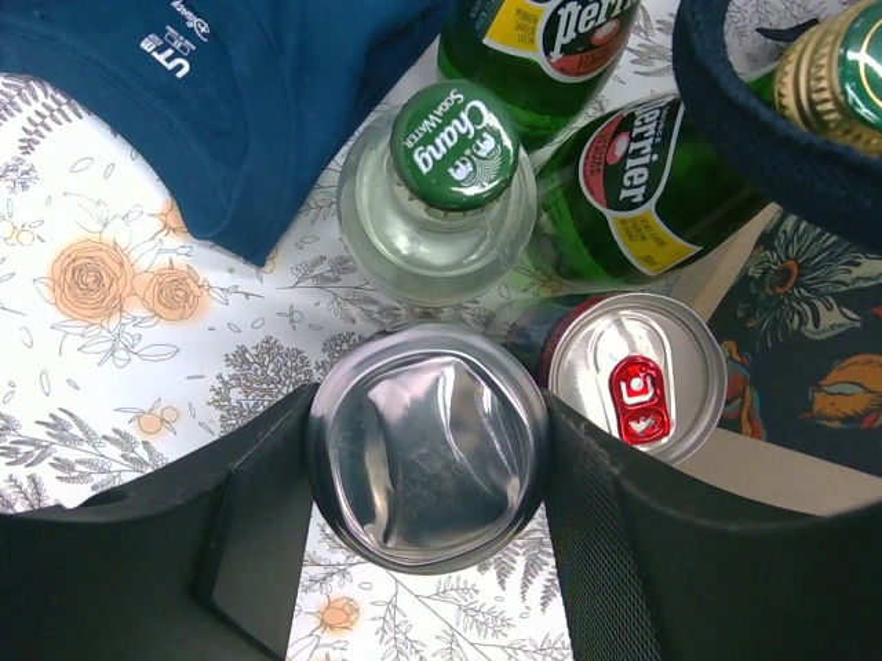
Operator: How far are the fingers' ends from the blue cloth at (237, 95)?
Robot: 0.19 metres
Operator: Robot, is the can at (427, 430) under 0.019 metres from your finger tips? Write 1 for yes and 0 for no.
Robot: 0
